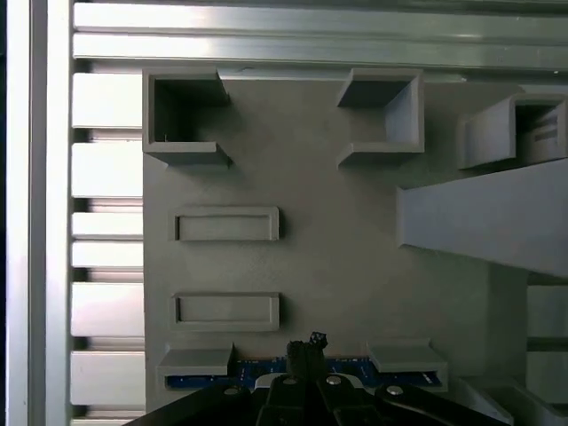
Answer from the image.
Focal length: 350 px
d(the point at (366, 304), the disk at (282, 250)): Not found
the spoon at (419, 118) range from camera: Not in this picture
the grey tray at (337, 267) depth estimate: 196 mm
